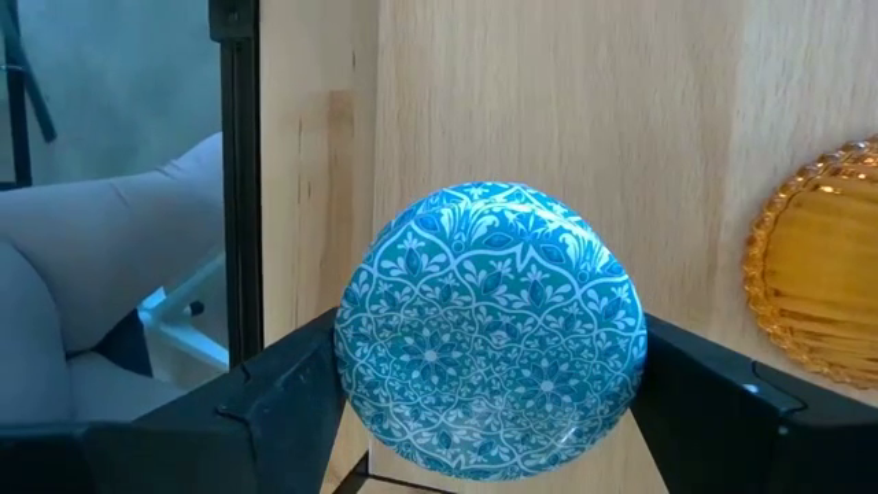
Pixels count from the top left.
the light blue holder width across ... 0.057 m
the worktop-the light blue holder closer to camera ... the light blue holder
